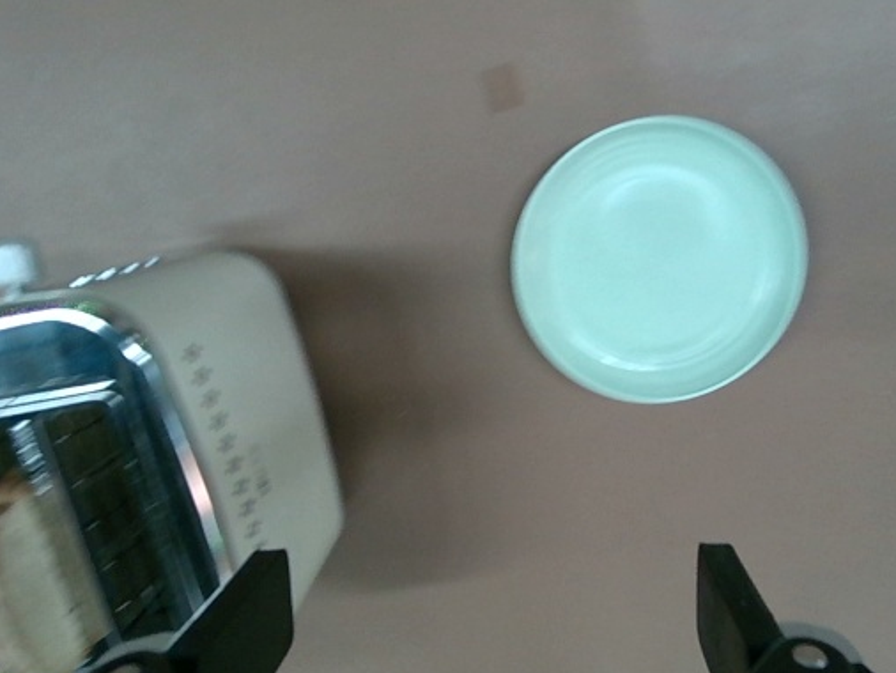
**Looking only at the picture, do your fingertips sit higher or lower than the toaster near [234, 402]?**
The fingertips are lower in the picture.

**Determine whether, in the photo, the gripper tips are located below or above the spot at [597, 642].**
The gripper tips appear above the spot at [597, 642] in the photo.

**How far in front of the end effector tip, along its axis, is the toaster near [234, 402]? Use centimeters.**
22.5 cm ahead.

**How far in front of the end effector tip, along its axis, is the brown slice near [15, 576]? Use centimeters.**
15.2 cm ahead.

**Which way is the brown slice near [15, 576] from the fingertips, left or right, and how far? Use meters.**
Best guess: 0.240 m left.

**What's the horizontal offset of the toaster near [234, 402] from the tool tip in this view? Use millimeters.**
166 mm left, roughly.

